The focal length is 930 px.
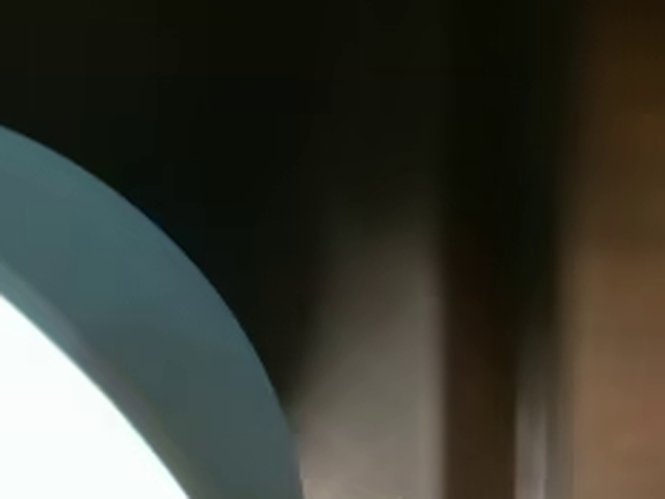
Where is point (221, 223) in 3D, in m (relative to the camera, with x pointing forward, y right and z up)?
(0.134, -0.016, 0.004)

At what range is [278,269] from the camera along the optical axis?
135 mm

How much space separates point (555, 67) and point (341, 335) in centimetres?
4.9

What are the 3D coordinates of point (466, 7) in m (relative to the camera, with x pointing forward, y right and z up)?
(0.127, 0.018, 0.033)

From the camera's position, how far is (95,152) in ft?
0.43

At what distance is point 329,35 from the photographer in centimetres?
12.8

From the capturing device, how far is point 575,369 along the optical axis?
0.459ft

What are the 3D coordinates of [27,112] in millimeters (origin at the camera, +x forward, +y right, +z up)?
(131, -44, 20)

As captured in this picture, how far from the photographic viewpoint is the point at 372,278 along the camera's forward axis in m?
0.14

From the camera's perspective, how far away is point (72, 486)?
13.5 cm

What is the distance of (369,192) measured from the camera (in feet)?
0.44

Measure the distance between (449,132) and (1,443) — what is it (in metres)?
0.08

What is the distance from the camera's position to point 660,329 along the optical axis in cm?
13.8

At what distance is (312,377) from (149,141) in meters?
0.04

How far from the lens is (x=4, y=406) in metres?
0.13

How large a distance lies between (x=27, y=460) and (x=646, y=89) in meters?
0.10

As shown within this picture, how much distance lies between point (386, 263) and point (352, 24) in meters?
0.03
